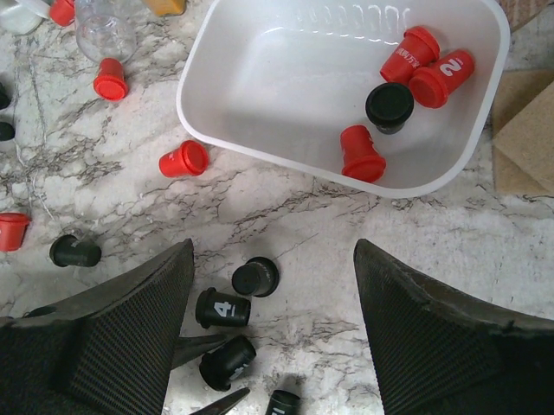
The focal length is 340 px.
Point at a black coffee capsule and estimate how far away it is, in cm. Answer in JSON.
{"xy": [222, 365], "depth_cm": 28.8}
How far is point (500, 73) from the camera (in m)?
0.221
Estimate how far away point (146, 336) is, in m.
0.095
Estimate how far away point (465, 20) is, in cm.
25.3
